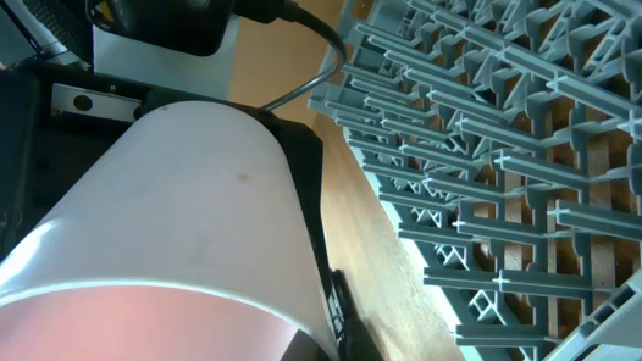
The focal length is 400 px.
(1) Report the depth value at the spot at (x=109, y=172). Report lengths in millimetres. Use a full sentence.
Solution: In this image, the depth of the spot at (x=109, y=172) is roughly 98 mm.
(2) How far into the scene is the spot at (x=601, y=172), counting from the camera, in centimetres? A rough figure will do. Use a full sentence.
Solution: The spot at (x=601, y=172) lies at roughly 27 cm from the camera.
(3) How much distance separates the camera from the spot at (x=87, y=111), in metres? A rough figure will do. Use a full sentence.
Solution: From the lens, the spot at (x=87, y=111) is about 0.15 m away.
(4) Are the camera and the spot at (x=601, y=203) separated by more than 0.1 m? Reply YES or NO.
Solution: YES
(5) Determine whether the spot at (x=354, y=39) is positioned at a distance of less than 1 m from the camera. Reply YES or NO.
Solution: YES
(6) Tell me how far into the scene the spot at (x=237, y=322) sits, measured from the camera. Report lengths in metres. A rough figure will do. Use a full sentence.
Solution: In camera coordinates, the spot at (x=237, y=322) has a depth of 0.13 m.
